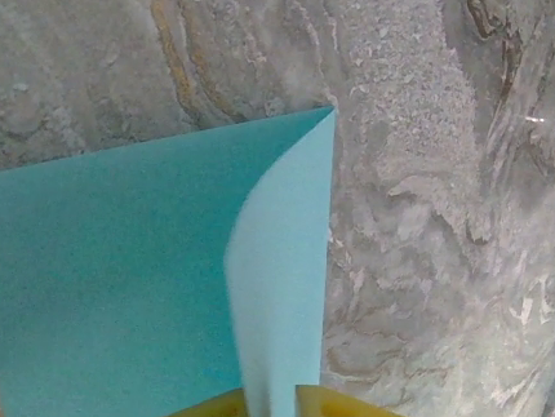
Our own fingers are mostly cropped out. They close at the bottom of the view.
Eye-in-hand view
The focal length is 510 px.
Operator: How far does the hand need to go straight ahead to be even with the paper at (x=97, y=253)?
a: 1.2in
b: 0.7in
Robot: b
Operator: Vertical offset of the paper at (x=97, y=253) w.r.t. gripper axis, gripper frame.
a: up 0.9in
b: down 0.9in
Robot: a
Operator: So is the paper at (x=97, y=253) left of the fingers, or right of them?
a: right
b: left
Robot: b
